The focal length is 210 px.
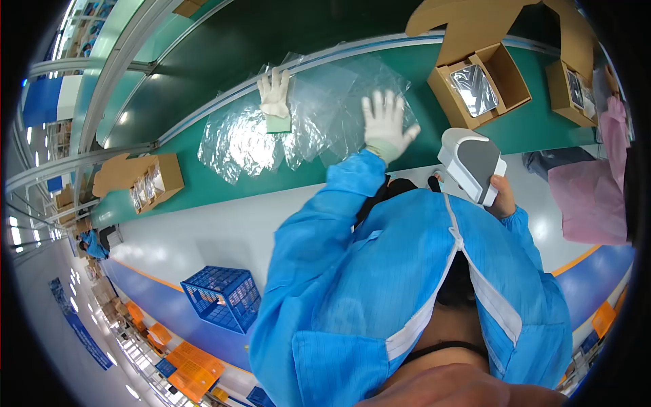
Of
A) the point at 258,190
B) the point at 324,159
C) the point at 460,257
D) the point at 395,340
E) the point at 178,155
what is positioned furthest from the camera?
the point at 178,155

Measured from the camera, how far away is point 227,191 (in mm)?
650

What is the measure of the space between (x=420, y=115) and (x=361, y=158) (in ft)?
0.656

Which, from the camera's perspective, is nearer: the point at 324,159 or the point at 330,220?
the point at 330,220

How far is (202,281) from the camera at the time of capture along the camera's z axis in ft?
5.686

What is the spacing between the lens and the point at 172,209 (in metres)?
0.835

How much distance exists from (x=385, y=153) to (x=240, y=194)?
459 millimetres

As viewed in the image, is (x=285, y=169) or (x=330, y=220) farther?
(x=285, y=169)

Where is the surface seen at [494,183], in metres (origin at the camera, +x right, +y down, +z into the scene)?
(0.254, -0.016, 0.232)

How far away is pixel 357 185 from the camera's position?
0.376 m

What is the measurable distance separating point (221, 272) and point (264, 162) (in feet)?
5.901

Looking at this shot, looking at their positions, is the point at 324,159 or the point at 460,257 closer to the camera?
the point at 460,257

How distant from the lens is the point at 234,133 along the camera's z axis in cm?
57.9

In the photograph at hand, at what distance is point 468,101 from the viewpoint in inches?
71.42

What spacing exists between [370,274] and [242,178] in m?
0.522

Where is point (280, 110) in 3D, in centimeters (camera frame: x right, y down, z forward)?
(-10.9, -21.6, 50.1)

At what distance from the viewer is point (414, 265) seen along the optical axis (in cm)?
18.1

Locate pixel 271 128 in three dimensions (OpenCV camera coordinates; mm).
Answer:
(-136, -177, 524)

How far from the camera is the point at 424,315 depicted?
0.120 meters

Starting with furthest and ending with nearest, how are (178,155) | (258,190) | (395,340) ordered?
(178,155)
(258,190)
(395,340)

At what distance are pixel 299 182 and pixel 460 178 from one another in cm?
39.8

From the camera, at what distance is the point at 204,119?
612 mm

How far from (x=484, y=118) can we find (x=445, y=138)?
5.00 inches
